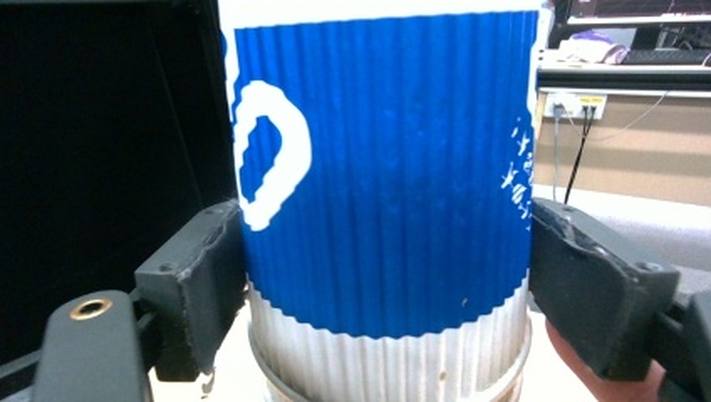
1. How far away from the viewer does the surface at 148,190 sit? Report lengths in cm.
106.7 centimetres
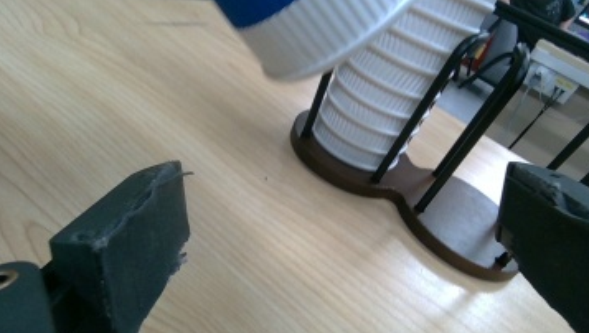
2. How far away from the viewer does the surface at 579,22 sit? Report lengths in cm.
139.7 centimetres
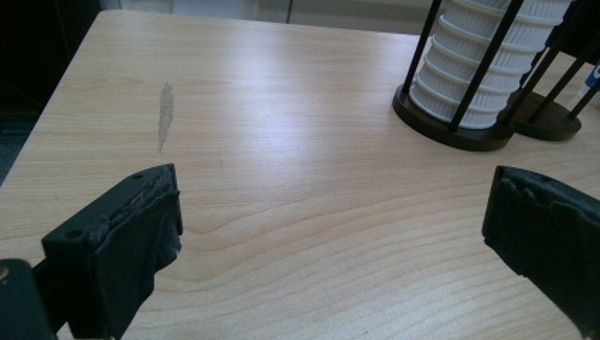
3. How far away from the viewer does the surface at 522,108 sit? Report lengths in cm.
30.7 centimetres
